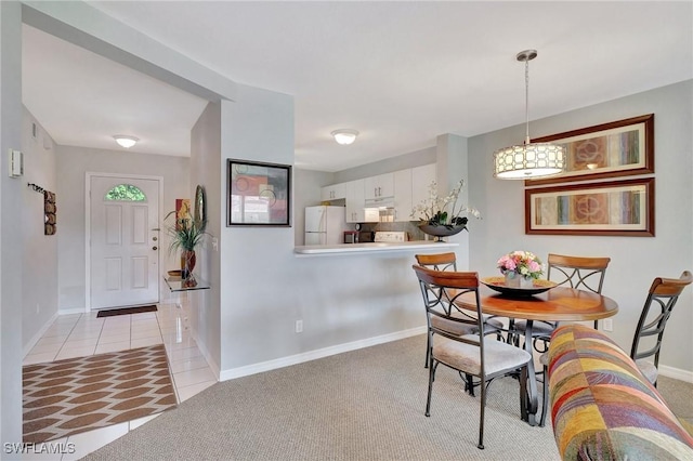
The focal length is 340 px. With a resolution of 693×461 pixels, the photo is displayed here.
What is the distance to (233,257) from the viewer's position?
8.98ft

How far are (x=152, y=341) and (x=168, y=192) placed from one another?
270 cm

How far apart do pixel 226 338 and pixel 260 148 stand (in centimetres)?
160

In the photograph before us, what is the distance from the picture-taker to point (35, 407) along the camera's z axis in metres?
2.28

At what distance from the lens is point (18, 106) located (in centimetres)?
152

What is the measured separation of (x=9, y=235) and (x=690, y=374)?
177 inches

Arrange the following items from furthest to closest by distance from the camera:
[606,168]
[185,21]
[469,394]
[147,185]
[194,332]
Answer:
[147,185]
[194,332]
[606,168]
[469,394]
[185,21]

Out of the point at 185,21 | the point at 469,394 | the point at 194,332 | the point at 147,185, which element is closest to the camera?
the point at 185,21

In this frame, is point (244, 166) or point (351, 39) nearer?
point (351, 39)

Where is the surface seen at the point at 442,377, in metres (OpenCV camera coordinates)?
(0.79, 1.21, 2.76)

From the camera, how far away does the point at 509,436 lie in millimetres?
1959

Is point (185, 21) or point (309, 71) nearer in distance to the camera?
point (185, 21)

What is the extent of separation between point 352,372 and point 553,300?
5.38 ft

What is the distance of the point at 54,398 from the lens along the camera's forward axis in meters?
2.40

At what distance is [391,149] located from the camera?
17.1 ft

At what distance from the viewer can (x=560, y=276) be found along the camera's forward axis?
11.4 feet

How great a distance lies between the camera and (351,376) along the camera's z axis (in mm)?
2779

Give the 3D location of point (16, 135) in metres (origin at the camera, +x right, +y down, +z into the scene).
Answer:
(-1.49, -0.43, 1.51)

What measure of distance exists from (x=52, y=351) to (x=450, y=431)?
3.82 meters

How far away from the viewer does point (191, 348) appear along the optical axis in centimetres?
341

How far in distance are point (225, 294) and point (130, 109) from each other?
218cm

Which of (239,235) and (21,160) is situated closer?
(21,160)

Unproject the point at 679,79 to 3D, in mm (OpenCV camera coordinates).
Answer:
(2680, -1216, 2697)
